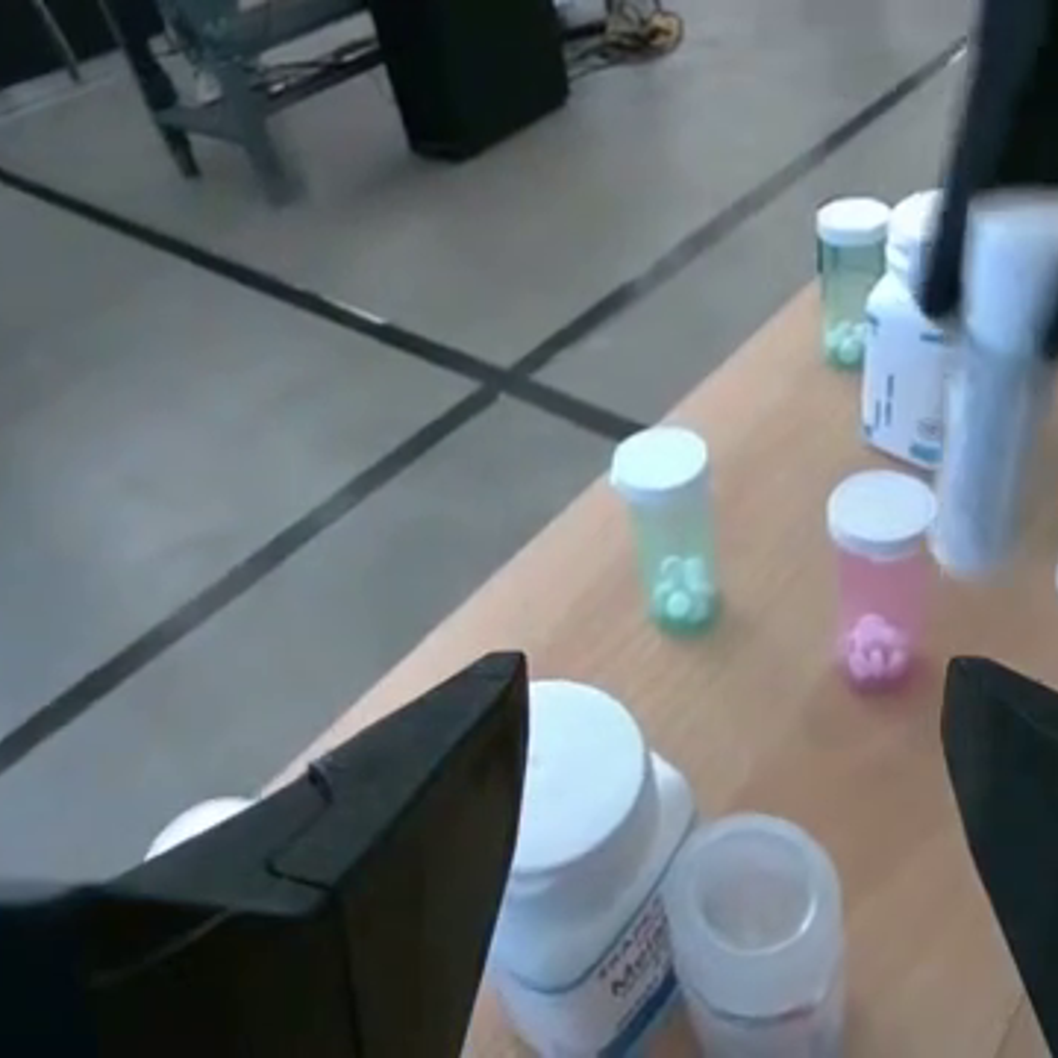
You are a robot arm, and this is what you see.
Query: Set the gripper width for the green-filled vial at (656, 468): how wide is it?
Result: 2.2 centimeters
